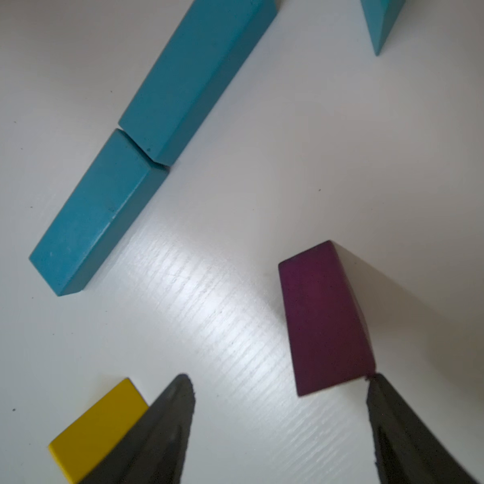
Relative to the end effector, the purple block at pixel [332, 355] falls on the right.
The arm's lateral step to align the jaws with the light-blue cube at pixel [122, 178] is 79 mm left.
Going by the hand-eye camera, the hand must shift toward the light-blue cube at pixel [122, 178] up.
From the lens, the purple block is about 92 mm away.
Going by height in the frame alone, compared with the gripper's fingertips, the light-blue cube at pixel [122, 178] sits higher.
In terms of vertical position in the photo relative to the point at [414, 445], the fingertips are further up.
